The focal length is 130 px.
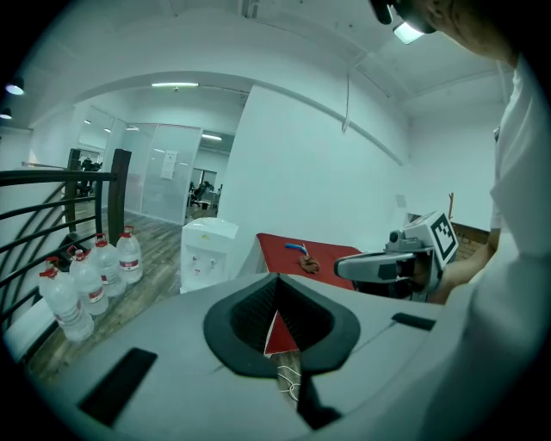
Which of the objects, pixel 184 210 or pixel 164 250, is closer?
pixel 164 250

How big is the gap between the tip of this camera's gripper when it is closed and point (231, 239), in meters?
0.630

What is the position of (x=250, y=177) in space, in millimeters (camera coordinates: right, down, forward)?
(-209, -367, 1094)

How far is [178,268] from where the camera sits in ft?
4.553

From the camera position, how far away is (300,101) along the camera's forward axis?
3.435 ft

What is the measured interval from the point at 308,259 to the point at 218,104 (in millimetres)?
3798

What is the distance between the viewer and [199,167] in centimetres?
423.5

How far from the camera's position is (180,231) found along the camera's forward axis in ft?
8.113

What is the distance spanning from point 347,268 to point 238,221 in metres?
1.080

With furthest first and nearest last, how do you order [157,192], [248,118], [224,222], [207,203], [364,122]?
1. [207,203]
2. [157,192]
3. [364,122]
4. [248,118]
5. [224,222]

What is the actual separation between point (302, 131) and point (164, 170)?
3244 millimetres

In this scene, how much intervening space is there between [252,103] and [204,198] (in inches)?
189.57

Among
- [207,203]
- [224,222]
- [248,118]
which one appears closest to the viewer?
[224,222]

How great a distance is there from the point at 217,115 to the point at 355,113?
9.677ft

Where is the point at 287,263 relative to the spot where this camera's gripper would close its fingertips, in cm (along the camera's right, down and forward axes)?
(6.3, 20.2, 63.7)

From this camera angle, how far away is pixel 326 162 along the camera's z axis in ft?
4.022

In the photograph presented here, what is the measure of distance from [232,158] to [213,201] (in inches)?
181.25

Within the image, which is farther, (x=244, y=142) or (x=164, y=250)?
(x=164, y=250)

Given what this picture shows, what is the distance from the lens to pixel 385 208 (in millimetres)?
1555

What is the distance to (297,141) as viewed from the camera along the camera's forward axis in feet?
3.683

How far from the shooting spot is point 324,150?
1197mm

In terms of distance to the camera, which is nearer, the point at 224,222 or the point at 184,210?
the point at 224,222

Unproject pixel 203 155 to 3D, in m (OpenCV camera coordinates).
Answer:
(-2.635, -2.388, 4.182)

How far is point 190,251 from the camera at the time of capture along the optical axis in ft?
2.184

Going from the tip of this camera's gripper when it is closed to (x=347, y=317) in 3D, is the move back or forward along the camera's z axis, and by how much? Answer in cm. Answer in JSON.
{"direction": "back", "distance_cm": 6.1}

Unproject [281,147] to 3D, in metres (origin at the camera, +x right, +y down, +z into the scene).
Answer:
(0.063, -0.662, 1.103)

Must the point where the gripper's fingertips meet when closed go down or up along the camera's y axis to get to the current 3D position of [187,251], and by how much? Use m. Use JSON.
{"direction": "down", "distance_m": 0.126}
